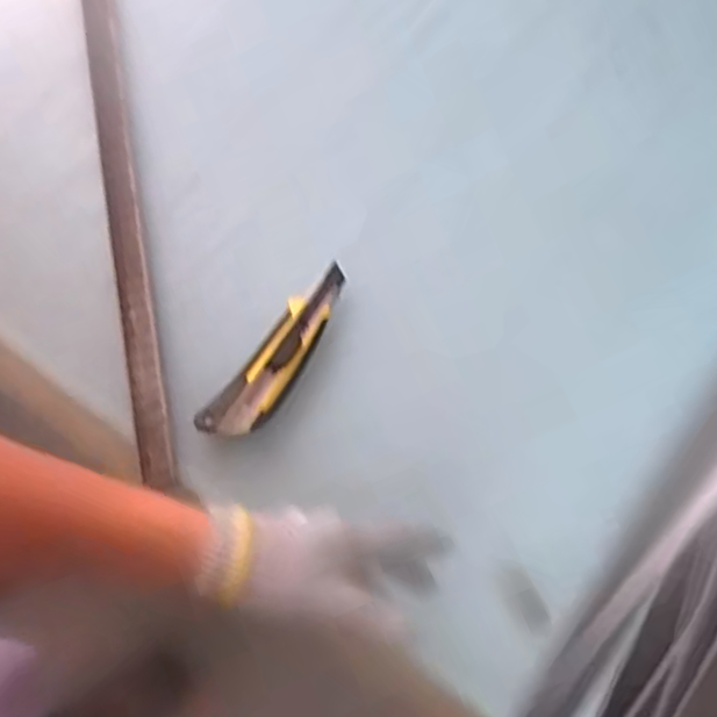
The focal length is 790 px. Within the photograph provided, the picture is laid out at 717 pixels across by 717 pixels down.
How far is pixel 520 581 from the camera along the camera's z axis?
0.547m

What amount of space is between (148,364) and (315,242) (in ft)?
0.596

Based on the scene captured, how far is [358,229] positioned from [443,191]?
86mm

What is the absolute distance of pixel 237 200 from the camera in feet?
2.106

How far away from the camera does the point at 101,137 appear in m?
0.614

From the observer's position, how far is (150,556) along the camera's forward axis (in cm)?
40.1

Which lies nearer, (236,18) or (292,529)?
(292,529)

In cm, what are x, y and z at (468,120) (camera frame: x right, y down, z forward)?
(9.5, -21.2, 71.4)

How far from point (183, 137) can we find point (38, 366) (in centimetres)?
21.8

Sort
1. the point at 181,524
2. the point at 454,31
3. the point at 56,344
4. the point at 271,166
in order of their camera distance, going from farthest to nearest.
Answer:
1. the point at 454,31
2. the point at 271,166
3. the point at 56,344
4. the point at 181,524

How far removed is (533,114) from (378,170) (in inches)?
5.98

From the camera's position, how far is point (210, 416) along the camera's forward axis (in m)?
0.564

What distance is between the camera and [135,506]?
15.71 inches

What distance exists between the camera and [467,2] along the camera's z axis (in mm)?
731

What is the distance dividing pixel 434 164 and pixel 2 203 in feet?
1.203

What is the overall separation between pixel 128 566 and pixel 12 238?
0.319 m

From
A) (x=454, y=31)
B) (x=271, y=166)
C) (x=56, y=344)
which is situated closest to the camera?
(x=56, y=344)

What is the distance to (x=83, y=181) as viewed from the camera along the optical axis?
60.7 centimetres

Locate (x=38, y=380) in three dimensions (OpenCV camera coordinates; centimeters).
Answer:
(-24.9, 1.7, 58.9)

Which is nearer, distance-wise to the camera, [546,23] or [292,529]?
[292,529]

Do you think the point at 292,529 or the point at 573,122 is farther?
the point at 573,122

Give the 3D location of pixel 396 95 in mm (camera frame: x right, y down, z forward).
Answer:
(31, -233, 705)

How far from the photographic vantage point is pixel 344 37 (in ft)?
2.297
